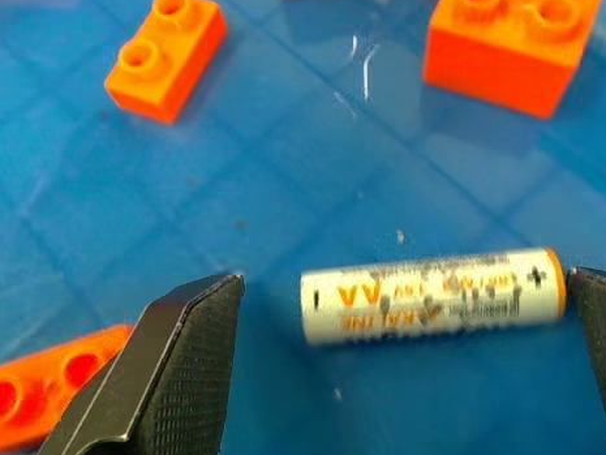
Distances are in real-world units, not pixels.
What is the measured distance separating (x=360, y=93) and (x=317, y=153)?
0.067ft

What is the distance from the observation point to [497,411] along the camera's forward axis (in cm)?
9.5

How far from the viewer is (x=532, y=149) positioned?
117 mm

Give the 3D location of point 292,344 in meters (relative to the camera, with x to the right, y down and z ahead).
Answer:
(-0.002, 0.024, 0.105)

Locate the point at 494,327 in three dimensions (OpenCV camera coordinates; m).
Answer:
(0.038, 0.020, 0.101)

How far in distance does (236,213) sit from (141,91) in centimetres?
4.0

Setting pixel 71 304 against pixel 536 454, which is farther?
pixel 71 304

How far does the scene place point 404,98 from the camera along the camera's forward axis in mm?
129

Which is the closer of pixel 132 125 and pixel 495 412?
pixel 495 412

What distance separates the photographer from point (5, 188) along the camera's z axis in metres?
0.133

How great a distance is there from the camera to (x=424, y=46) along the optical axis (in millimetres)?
135

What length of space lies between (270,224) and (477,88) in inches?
2.32

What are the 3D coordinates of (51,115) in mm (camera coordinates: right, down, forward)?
(-68, -30, 142)

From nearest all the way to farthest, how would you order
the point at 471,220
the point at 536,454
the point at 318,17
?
the point at 536,454, the point at 471,220, the point at 318,17

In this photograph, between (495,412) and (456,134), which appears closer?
(495,412)

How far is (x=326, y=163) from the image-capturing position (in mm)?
125

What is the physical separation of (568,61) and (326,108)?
0.056 metres

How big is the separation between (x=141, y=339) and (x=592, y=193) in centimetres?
9.8

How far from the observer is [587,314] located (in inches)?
3.48

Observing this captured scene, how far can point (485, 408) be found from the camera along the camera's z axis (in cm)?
9.5

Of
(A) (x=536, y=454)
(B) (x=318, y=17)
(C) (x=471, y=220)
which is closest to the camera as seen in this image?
(A) (x=536, y=454)

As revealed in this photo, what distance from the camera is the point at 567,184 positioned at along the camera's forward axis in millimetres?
113

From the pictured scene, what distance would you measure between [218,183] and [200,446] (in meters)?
0.068
